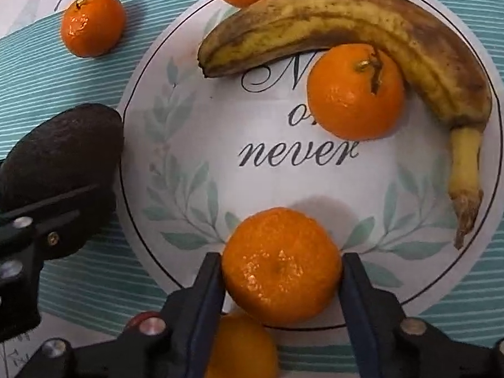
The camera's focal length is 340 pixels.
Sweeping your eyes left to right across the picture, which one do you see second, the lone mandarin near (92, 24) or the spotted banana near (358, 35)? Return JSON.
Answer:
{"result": "the spotted banana"}
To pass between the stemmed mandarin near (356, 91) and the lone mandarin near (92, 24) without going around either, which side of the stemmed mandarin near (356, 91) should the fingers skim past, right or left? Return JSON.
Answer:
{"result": "left"}
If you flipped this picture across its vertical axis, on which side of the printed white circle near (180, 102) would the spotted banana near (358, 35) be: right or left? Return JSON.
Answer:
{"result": "left"}
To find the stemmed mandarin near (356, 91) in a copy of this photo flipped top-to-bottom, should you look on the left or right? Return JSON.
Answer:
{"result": "right"}
